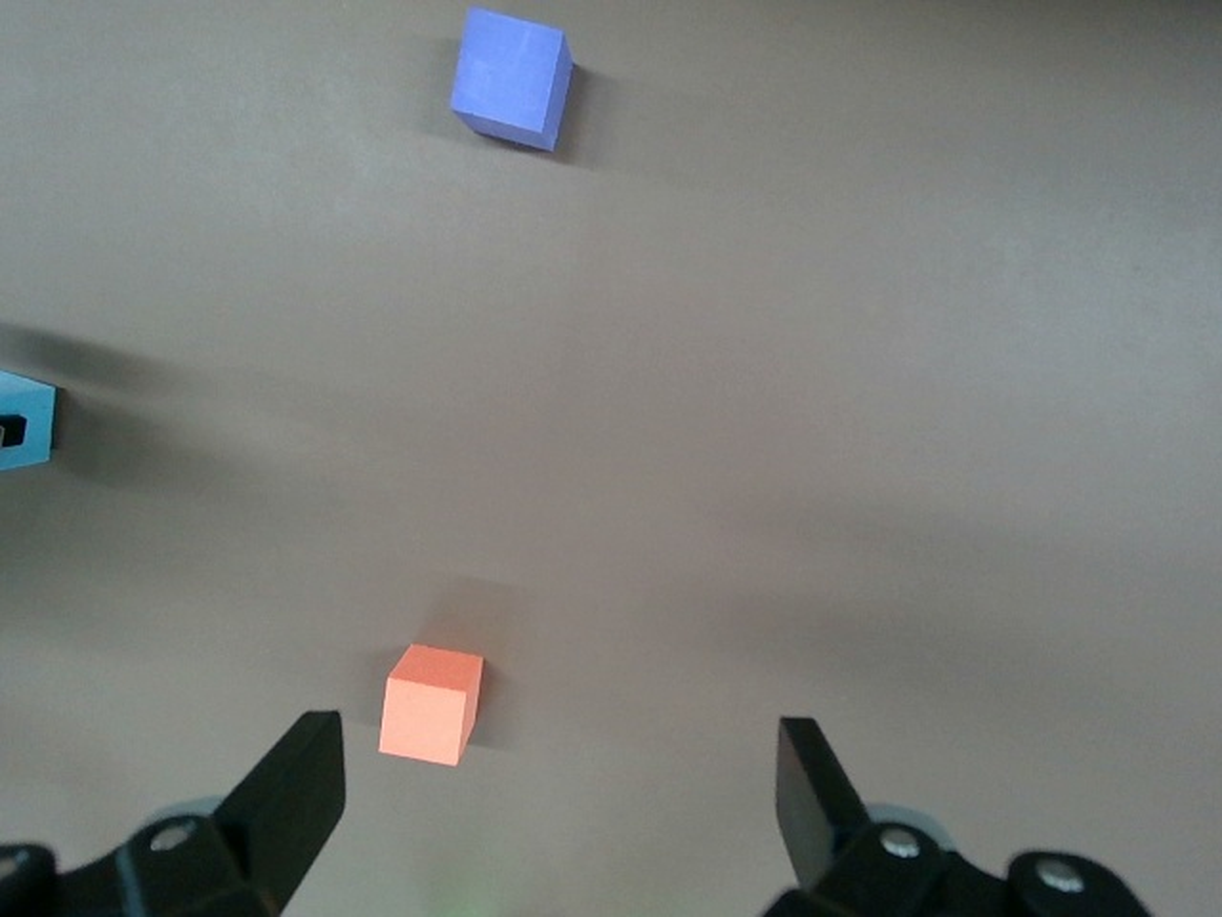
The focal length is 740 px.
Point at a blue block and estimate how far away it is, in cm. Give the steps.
Pixel: (27, 402)
Edge pixels: (27, 379), (27, 465)
Apparent span = 465 - 379 = 86 px
True span: about 6.4 cm
Depth = focal length * true span / apparent span = 740 * 6.4 / 86 = 55.1 cm
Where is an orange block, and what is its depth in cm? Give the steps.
Pixel: (434, 682)
Edge pixels: (419, 759), (440, 651)
Apparent span = sqrt((440 - 419)^2 + (759 - 651)^2) = 110 px
True span: about 8.1 cm
Depth = focal length * true span / apparent span = 740 * 8.1 / 110 = 54.5 cm
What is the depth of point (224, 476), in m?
0.575
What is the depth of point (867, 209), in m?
0.518
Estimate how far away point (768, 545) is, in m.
0.573
